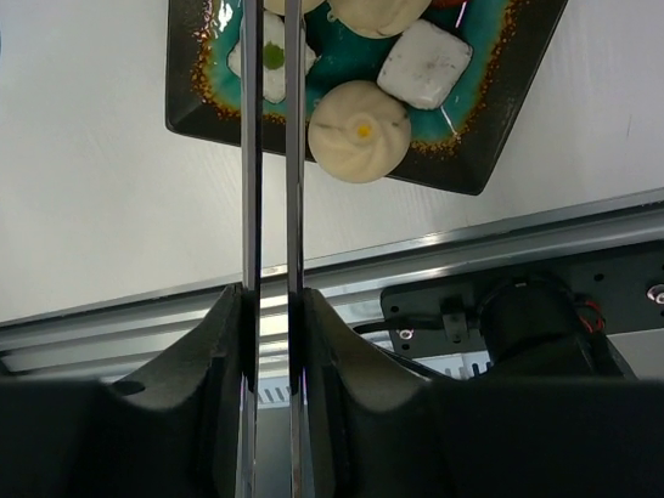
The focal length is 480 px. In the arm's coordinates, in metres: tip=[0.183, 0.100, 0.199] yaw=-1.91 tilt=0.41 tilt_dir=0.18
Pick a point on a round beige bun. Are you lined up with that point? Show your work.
Round beige bun: at (360, 134)
Spot straight below the gripper: (328, 148)
Gap right in the image ~ 0.018 m
Gap up in the image ~ 0.010 m
Image right, in the arm's axes = (cos(yaw), sin(yaw)) = (cos(-1.91), sin(-1.91)) = (-0.333, -0.943)
Image up, in the arm's axes = (-sin(yaw), cos(yaw)) = (0.943, -0.333)
Move = gap right * image right + gap up * image up = 0.018 * (-0.333, -0.943) + 0.010 * (0.943, -0.333) = (0.003, -0.020) m
New position = tip + move = (0.183, 0.100) + (0.003, -0.020) = (0.186, 0.080) m
Length of the move = sqrt(0.003**2 + (-0.020)**2) = 0.02022 m
Lined up (within 0.02 m)? 0.02022 >= 0.02, so no
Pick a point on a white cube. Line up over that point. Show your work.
White cube: at (427, 60)
Spot straight below the gripper: (328, 148)
Gap right in the image ~ 0.049 m
Gap up in the image ~ 0.048 m
Image right, in the arm's axes = (cos(yaw), sin(yaw)) = (cos(-1.91), sin(-1.91)) = (-0.333, -0.943)
Image up, in the arm's axes = (-sin(yaw), cos(yaw)) = (0.943, -0.333)
Move = gap right * image right + gap up * image up = 0.049 * (-0.333, -0.943) + 0.048 * (0.943, -0.333) = (0.029, -0.062) m
New position = tip + move = (0.183, 0.100) + (0.029, -0.062) = (0.212, 0.038) m
Length of the move = sqrt(0.029**2 + (-0.062)**2) = 0.068 m
Lined up already (within 0.02 m)? 0.068 >= 0.02, so no
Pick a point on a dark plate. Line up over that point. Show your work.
Dark plate: at (508, 23)
Spot straight below the gripper: (328, 148)
Gap right in the image ~ 0.090 m
Gap up in the image ~ 0.065 m
Image right, in the arm's axes = (cos(yaw), sin(yaw)) = (cos(-1.91), sin(-1.91)) = (-0.333, -0.943)
Image up, in the arm's axes = (-sin(yaw), cos(yaw)) = (0.943, -0.333)
Move = gap right * image right + gap up * image up = 0.090 * (-0.333, -0.943) + 0.065 * (0.943, -0.333) = (0.031, -0.107) m
New position = tip + move = (0.183, 0.100) + (0.031, -0.107) = (0.214, -0.007) m
Length of the move = sqrt(0.031**2 + (-0.107)**2) = 0.111 m
Lined up already (within 0.02 m)? 0.111 >= 0.02, so no
